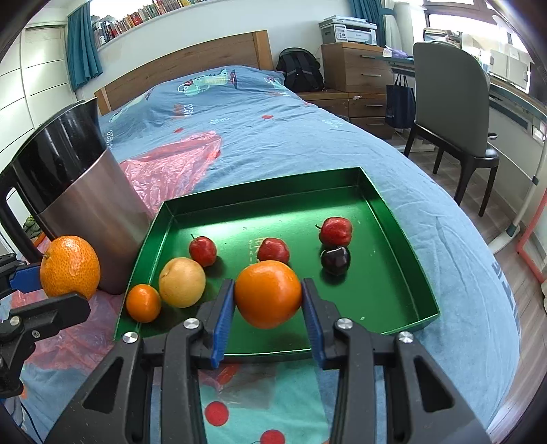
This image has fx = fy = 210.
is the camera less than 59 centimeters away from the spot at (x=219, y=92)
No.
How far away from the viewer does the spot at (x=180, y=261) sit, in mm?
186 millimeters.
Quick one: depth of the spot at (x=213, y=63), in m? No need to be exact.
1.22 meters.
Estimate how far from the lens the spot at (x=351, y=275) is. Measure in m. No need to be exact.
0.19 meters.
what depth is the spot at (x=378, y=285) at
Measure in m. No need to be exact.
0.18 meters.
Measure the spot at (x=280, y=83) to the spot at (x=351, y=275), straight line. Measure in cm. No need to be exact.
153 centimeters.
